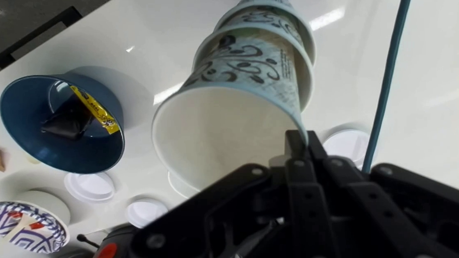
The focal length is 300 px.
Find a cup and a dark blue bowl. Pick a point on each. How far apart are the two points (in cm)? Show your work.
Cup: at (199, 145), depth ≈ 18.9 cm
Dark blue bowl: at (34, 96), depth ≈ 45.8 cm
Difference across the image ≈ 29.9 cm
Depth difference = 45.8 - 18.9 = 26.9 cm
Straight-line distance = √(difference across the image² + depth difference²) = √(29.9² + 26.9²) = 40.2 cm
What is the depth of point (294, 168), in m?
0.12
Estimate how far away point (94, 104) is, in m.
0.47
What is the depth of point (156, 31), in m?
0.42
